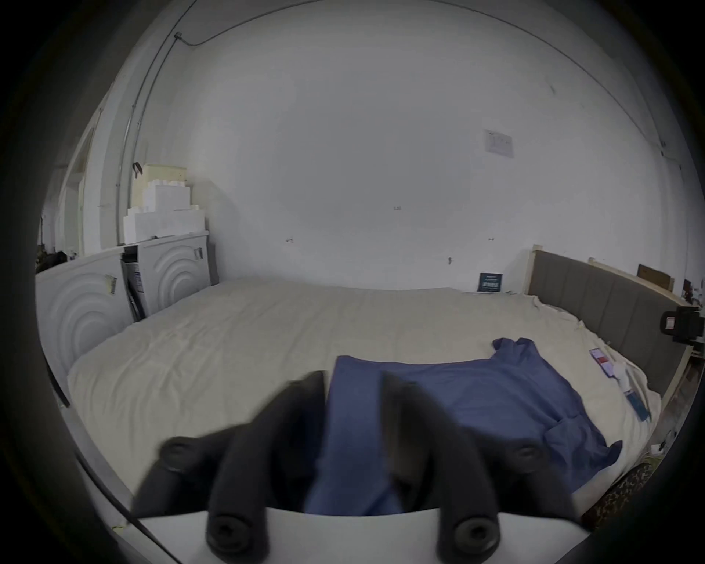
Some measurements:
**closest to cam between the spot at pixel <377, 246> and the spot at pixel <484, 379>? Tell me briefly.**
Should be the spot at pixel <484, 379>.

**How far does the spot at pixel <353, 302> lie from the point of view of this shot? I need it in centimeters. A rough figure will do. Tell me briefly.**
96 cm from the camera.

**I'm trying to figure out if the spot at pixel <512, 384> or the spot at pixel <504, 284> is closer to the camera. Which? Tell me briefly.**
Closer: the spot at pixel <512, 384>

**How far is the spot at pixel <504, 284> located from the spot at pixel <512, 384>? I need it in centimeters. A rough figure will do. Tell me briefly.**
approx 98 cm

